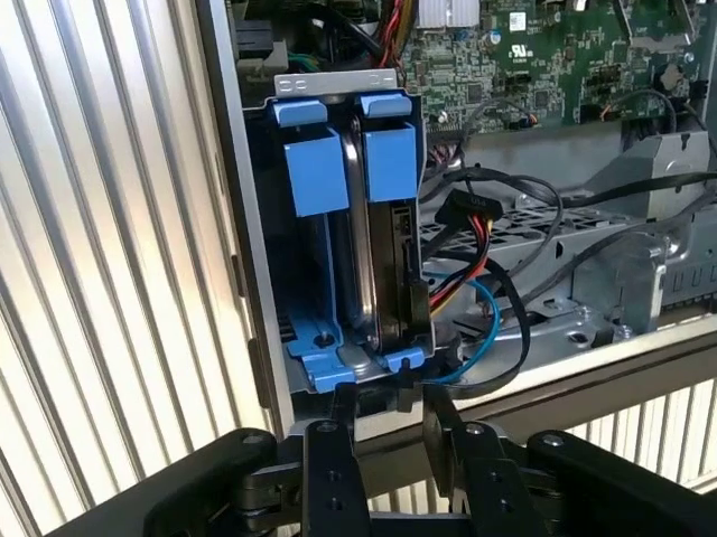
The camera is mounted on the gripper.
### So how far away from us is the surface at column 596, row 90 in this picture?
The camera is 346 mm from the surface at column 596, row 90.

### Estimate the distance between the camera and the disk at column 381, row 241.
I'd say 181 mm.

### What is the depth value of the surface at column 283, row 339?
223 mm from the camera.

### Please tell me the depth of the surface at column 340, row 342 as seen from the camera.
I'd say 211 mm.

